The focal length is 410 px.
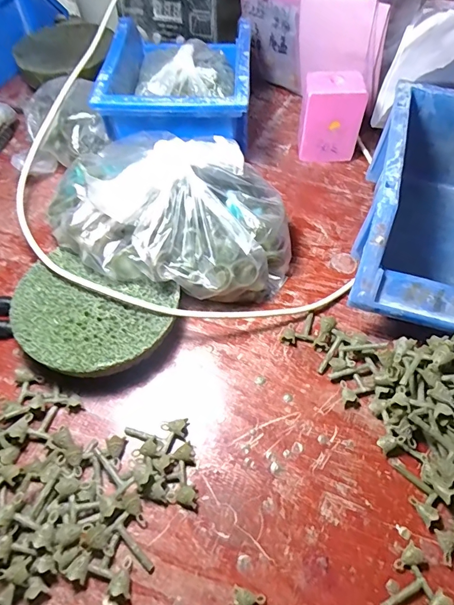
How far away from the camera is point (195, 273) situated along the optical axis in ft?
0.904

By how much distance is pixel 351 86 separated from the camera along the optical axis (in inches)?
12.99

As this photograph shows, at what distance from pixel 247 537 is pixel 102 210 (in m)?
0.216

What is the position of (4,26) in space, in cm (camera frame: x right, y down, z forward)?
(-23.7, -29.5, 43.9)

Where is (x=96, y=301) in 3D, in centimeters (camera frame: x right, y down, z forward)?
(-8.8, 0.0, 27.5)

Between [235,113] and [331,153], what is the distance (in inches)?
4.37

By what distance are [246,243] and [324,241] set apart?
0.091 meters

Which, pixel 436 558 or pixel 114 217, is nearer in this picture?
pixel 436 558

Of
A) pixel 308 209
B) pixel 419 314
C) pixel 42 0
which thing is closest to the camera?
pixel 419 314

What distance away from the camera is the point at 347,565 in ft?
0.696

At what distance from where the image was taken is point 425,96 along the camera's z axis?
305 millimetres

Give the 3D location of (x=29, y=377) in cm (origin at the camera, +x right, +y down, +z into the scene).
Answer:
(-12.8, 4.9, 26.5)

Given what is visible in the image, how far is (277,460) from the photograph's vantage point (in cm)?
24.2

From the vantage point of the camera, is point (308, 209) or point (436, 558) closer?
point (436, 558)

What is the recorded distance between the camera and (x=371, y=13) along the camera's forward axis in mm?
328

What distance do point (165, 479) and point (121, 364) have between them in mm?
72

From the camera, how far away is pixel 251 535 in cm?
22.1

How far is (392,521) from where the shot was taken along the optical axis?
0.730 ft

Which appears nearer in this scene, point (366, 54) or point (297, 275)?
point (297, 275)

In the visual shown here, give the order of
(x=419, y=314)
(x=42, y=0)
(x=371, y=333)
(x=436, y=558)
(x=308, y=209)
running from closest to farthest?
(x=436, y=558) < (x=419, y=314) < (x=371, y=333) < (x=308, y=209) < (x=42, y=0)

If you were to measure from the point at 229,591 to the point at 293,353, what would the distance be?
0.140 meters

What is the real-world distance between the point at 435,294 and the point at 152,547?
218 millimetres

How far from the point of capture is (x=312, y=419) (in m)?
0.254
